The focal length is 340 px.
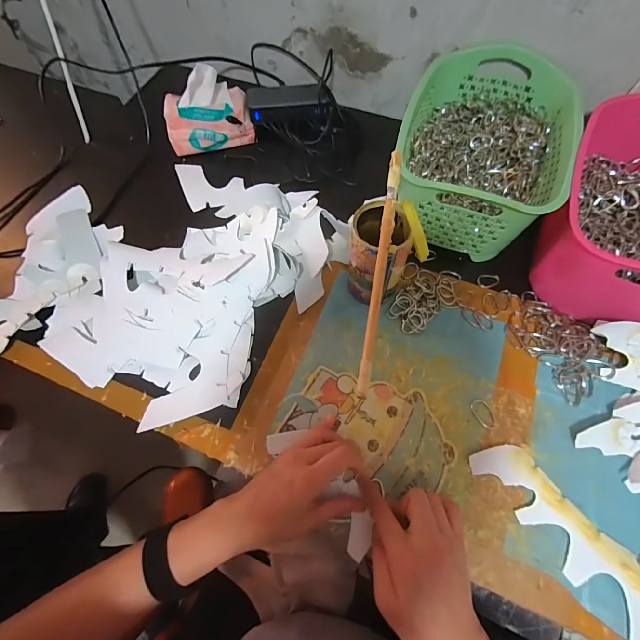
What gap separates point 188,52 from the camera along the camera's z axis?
647 millimetres

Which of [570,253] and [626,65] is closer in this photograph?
[570,253]

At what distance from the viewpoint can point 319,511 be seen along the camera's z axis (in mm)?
324

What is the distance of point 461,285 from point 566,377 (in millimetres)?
160

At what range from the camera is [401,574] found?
0.284 meters

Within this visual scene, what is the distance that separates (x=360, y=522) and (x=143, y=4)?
2.894 feet

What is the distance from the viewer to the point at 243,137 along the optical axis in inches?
21.96

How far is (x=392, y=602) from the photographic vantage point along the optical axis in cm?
28.2

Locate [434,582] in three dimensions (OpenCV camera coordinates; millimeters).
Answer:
(94, 216, 283)

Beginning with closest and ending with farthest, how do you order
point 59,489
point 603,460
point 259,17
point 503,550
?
1. point 503,550
2. point 603,460
3. point 259,17
4. point 59,489

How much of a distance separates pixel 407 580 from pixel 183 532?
0.201 meters

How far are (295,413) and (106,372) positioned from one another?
23.3 cm

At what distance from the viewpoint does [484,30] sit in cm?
45.3

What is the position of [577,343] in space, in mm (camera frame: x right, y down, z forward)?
(304, 28, 405)

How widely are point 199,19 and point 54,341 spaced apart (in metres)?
0.579

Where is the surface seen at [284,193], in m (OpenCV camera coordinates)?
(-0.054, -0.192, 0.522)

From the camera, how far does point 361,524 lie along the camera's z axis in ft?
1.118

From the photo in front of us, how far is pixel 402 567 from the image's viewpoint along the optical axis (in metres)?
0.287

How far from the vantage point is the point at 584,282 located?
0.371m

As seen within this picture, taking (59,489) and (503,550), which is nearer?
(503,550)

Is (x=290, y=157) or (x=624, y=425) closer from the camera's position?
(x=624, y=425)

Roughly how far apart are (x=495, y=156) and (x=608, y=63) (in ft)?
0.523

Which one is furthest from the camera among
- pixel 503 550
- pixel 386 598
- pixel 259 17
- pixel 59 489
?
pixel 59 489
